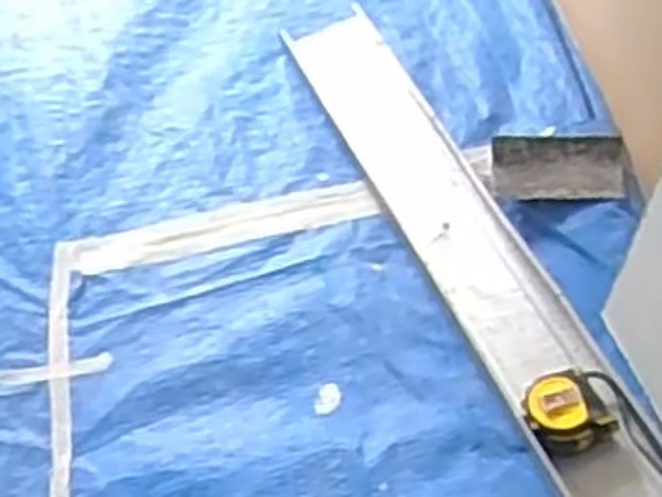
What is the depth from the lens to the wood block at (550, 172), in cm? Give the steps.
Edges: (490, 169), (626, 168)
Physical span across the line of sight ≈ 14.0 cm
Span in pixels = √((626 − 490)² + (169 − 168)²) = 136 px
Focal length ≈ 1150 px
Distance from the camera = focal length × physical span / span in pixels = 1150 × 14.0 / 136 = 118.4 cm
